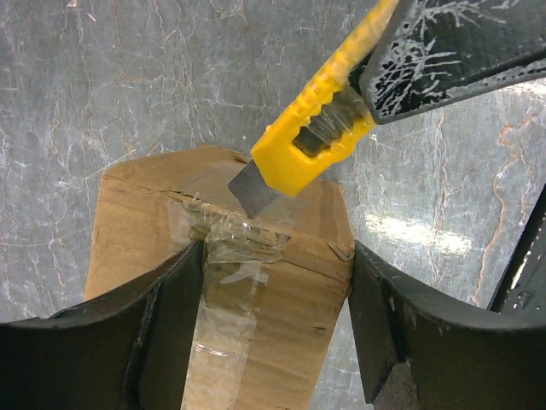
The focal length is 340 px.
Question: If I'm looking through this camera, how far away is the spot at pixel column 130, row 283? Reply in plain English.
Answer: The depth is 9.7 centimetres.

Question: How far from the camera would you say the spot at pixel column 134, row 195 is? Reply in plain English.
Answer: It's 13.2 centimetres away.

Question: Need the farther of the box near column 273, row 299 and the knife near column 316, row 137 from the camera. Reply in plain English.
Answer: The box sits farther back.

